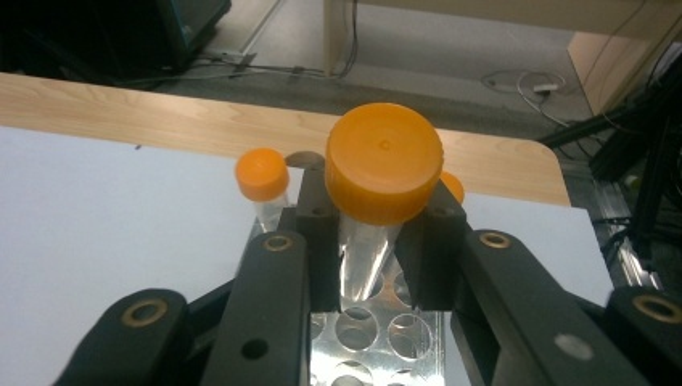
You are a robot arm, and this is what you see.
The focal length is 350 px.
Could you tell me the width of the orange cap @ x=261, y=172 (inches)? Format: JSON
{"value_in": 0.8}
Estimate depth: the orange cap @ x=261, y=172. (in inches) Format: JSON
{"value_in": 5.4}
